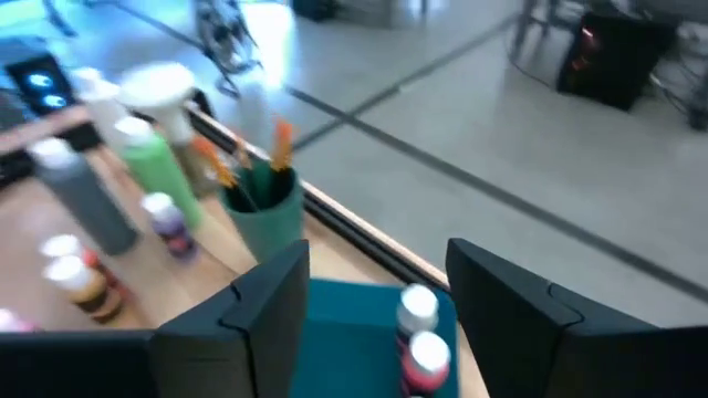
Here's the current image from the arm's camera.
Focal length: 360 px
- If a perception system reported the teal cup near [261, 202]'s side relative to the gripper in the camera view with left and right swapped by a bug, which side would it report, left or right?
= right
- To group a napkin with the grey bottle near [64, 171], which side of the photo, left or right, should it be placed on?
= left
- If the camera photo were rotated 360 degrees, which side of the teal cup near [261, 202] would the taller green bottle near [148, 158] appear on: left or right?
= left
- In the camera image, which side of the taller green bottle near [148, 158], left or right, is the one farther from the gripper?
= left
